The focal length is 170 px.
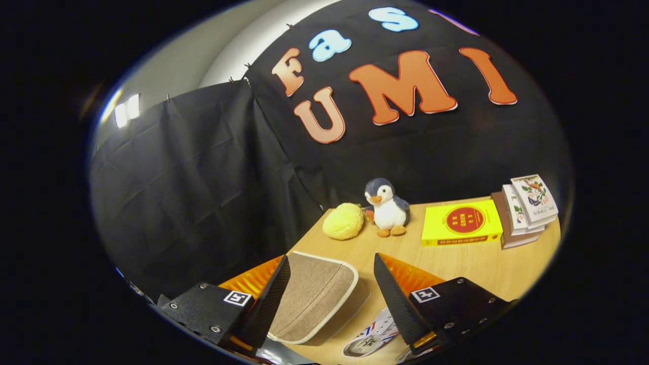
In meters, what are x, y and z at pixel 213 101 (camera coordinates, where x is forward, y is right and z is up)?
(0.882, -0.921, 0.799)

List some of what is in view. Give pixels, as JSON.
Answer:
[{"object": "storage box", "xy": [314, 296]}]

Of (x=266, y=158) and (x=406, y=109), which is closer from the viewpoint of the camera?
(x=406, y=109)

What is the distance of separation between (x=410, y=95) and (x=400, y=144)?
0.26m

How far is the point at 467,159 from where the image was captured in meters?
0.51

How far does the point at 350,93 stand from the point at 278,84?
575 millimetres

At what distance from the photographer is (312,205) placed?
1302 millimetres

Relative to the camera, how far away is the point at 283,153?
1222 mm

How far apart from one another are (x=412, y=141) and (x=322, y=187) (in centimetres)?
76.9

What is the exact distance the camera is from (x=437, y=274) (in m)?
0.32

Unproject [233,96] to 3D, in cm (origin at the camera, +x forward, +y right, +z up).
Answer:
(100.8, -81.2, 90.0)

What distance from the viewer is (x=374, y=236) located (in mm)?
591

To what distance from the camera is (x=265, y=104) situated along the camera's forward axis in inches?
42.18

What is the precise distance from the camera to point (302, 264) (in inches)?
15.11

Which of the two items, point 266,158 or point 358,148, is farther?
point 266,158

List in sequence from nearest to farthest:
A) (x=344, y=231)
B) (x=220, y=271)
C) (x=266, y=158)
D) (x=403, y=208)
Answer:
(x=403, y=208)
(x=344, y=231)
(x=220, y=271)
(x=266, y=158)

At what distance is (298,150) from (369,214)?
774 millimetres

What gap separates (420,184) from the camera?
725mm
